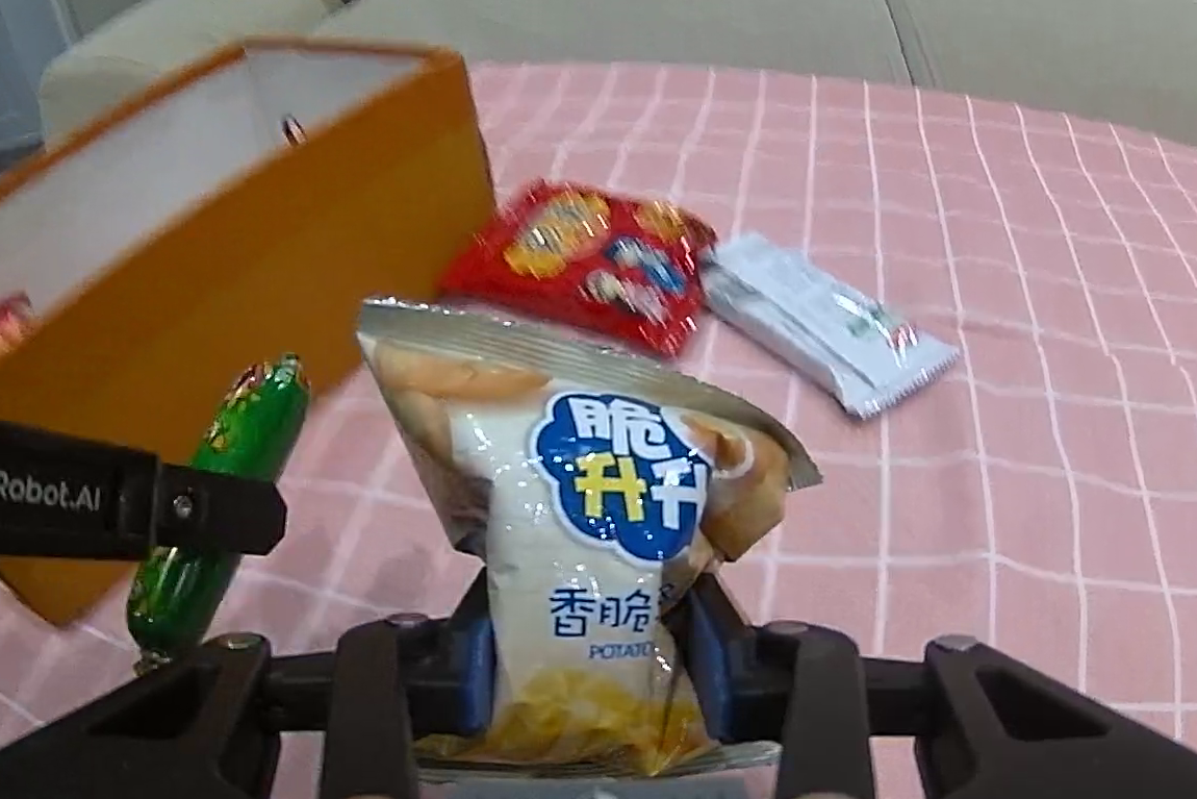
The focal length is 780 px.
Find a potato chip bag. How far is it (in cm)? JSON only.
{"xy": [596, 473], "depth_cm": 11.7}
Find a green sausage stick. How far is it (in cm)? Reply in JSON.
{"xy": [174, 599], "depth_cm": 16.0}
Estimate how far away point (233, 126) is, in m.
0.45
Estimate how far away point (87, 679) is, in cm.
24.3
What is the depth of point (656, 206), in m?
0.37
